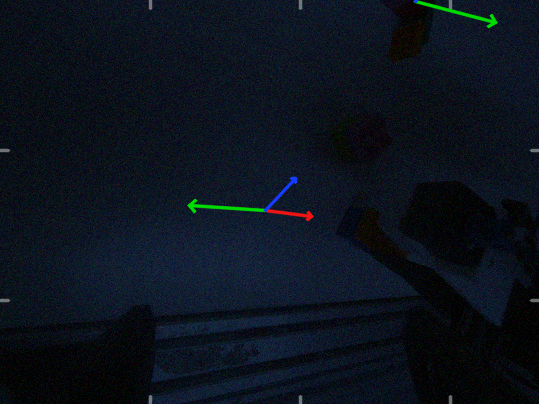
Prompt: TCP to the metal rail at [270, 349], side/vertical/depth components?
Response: Left by 0.7 cm, down by 15.7 cm and forward by 8.4 cm

